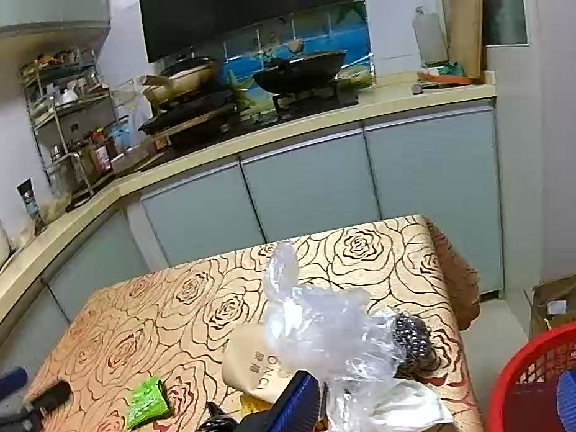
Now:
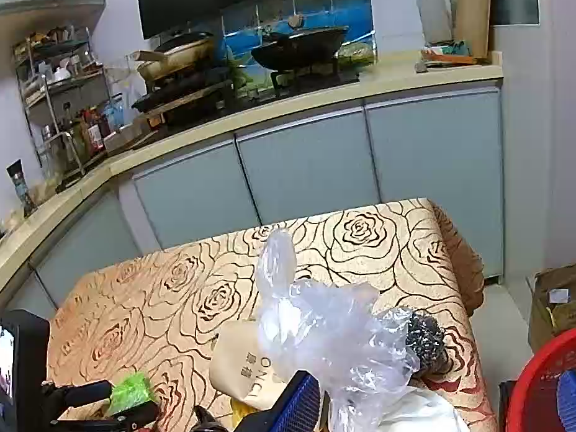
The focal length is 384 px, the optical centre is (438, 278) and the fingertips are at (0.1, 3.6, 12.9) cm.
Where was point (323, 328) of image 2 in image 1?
[321, 322]
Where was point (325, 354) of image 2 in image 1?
[323, 346]
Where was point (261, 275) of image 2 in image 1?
[267, 284]
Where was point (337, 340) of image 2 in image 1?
[334, 333]
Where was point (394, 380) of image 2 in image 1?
[383, 370]
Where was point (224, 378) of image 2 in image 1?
[235, 374]
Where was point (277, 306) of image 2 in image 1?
[282, 307]
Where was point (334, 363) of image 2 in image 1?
[332, 355]
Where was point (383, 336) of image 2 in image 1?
[374, 332]
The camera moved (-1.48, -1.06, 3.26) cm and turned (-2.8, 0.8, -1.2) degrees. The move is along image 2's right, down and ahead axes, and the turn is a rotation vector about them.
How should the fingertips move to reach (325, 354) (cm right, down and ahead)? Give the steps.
In image 1: (323, 346)
Lens distortion: small
Corrected for the turn = (323, 346) rotated by (2.8, -0.8, 1.2) degrees = (317, 325)
Disparity in y = 325 - 354 = -29 px
Pixels from centre = 325 - 278 = 47 px
Depth = (focal length * move down - pixels from centre * move ahead) / disparity = (384 * (-1.06) - 47 * 3.26) / (-29) = (-407.04 - 153.22) / (-29) = -560.26 / (-29) = 19.3 cm
Right of the camera: about -6.0 cm
Down from the camera: about 4.0 cm
Offset = (right, down, depth) - fingertips = (-6.0, 4.0, 19.3) - (0.1, 3.6, 12.9) = (-6.1, 0.4, 6.4) cm
If I closed now, would that point be between the fingertips? no
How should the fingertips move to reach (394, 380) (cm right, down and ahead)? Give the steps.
In image 1: (383, 370)
Lens distortion: small
Corrected for the turn = (383, 370) rotated by (2.8, -0.8, 1.2) degrees = (376, 349)
Disparity in y = 349 - 380 = -31 px
Pixels from centre = 349 - 278 = 71 px
Depth = (focal length * move down - pixels from centre * move ahead) / disparity = (384 * (-1.06) - 71 * 3.26) / (-31) = (-407.04 - 231.46) / (-31) = -638.5 / (-31) = 20.6 cm
Right of the camera = (x - centre x) * depth / focal length = (394 - 438) * 20.6 / 384 = -2.4 cm
Down from the camera = (y - centre y) * depth / focal length = (380 - 278) * 20.6 / 384 = 5.5 cm
Offset = (right, down, depth) - fingertips = (-2.4, 5.5, 20.6) - (0.1, 3.6, 12.9) = (-2.5, 1.9, 7.7) cm
If I closed now, would that point be between the fingertips? no
